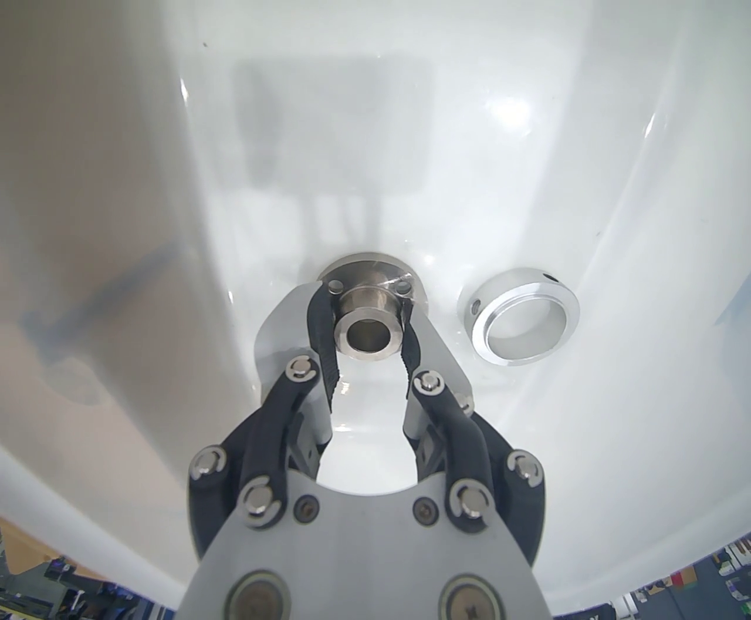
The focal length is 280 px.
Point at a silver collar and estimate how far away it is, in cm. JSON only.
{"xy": [523, 323], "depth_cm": 14.0}
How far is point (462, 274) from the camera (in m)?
0.129
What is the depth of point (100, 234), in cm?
7.3
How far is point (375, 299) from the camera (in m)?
0.119
